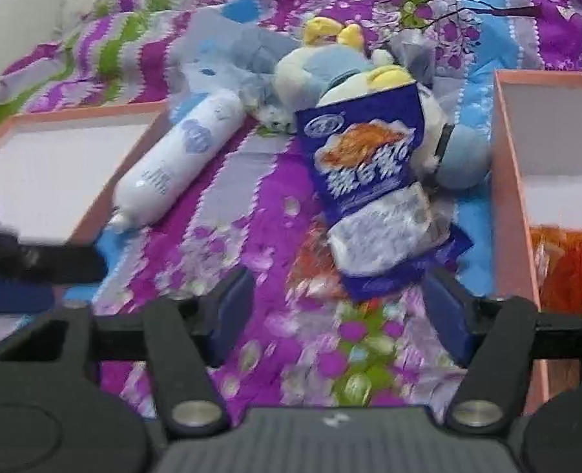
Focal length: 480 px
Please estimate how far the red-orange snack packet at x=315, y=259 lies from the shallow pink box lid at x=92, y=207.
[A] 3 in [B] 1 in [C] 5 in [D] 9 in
D
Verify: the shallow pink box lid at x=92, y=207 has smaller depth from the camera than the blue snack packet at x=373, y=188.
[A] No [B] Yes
A
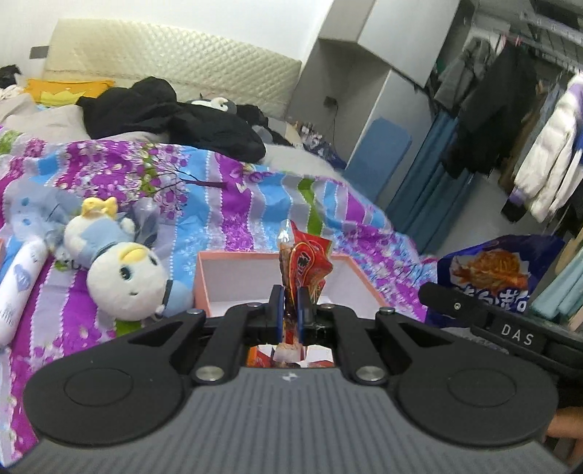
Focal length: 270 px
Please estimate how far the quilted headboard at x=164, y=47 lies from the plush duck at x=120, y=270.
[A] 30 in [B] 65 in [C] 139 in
B
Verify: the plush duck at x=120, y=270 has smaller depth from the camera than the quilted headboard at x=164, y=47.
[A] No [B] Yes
B
